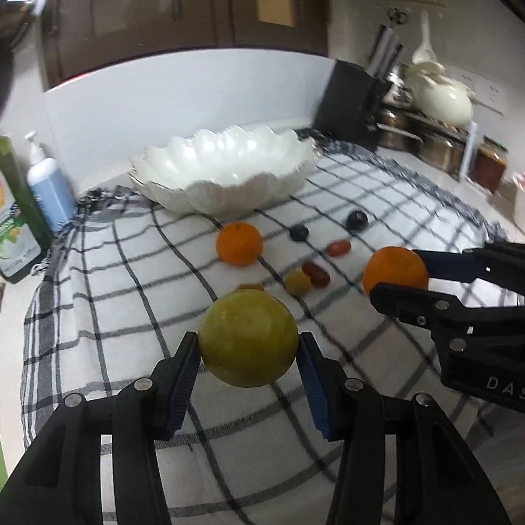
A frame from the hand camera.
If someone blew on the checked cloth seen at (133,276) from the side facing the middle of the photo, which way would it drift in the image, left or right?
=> Left.
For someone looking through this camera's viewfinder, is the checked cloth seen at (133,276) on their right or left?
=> Left.
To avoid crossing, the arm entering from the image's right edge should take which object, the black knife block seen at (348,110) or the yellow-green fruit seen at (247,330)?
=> The black knife block.
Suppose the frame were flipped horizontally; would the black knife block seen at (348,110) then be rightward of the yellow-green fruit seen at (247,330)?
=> No.
